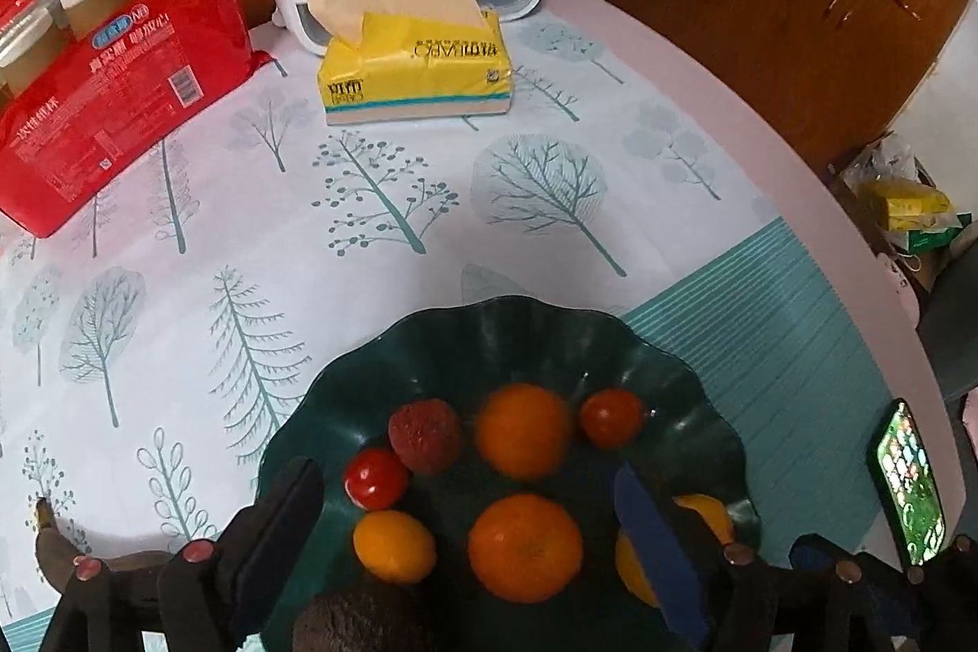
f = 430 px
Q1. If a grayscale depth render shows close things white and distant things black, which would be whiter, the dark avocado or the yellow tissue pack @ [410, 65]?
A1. the dark avocado

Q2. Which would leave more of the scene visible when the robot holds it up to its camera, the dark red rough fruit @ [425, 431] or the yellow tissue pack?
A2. the dark red rough fruit

